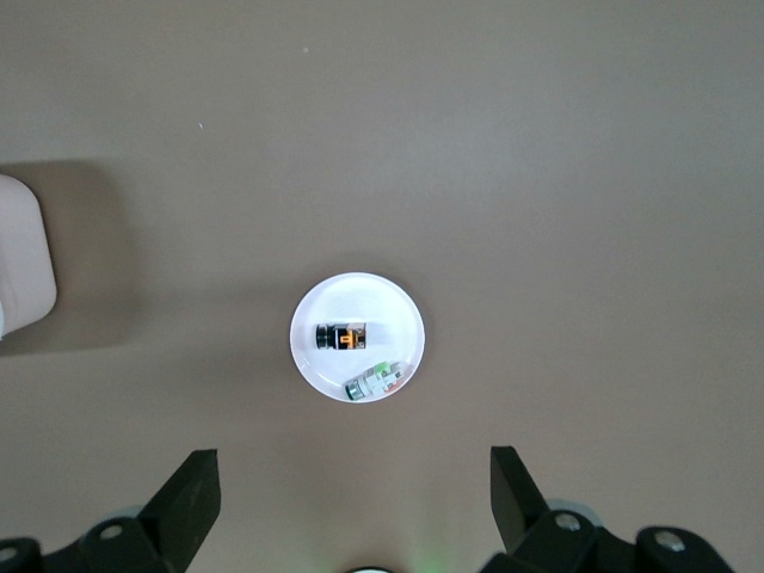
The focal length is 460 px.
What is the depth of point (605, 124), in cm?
60.5
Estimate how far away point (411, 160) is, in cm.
61.1
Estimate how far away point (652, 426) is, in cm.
68.2
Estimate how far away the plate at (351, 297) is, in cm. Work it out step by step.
Actual size ~ 18.3 cm
Edges: (310, 290), (404, 384)
Size in the image = sqrt((404 - 310)**2 + (384 - 290)**2) = 133 px
Depth = focal length * actual size / size in the image = 460 * 18.3 / 133 = 63.3 cm
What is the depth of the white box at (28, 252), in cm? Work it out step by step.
Actual size ~ 17.8 cm
Edges: (28, 188), (28, 324)
Size in the image = 324 - 188 = 136 px
Depth = focal length * actual size / size in the image = 460 * 17.8 / 136 = 60.2 cm
